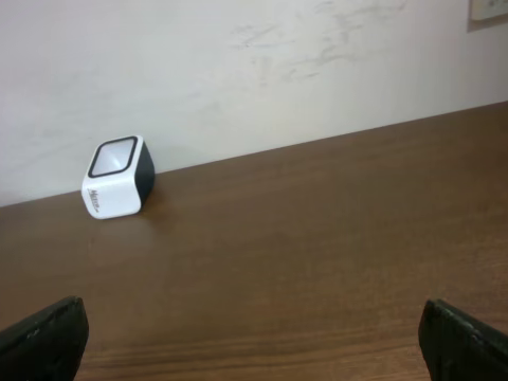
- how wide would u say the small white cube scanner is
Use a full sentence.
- Side to side, the width of the small white cube scanner is about 11.5 cm.
